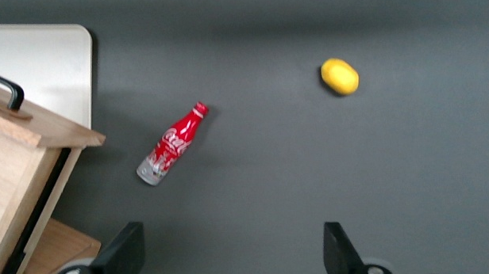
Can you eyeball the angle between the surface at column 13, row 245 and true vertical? 11°
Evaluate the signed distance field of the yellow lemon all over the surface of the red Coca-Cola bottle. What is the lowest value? 23.9 cm
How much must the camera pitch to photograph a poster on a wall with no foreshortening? 87°
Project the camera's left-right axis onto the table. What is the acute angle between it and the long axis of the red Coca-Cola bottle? 51°
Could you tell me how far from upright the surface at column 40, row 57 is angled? 90°
